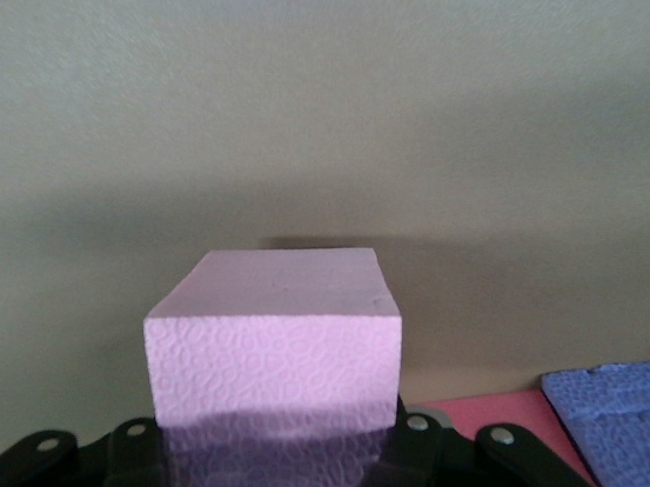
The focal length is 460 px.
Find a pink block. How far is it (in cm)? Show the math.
Pixel: (274, 345)
Endpoints: (147, 356), (400, 332)
Apparent span = sqrt((400 - 147)^2 + (356 - 332)^2) = 254 px
True span ≈ 6.0 cm
Distance = focal length * true span / apparent span = 460 * 6.0 / 254 = 10.9 cm
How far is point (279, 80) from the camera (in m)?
0.18
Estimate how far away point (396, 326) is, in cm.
10.5
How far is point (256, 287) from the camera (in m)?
0.13
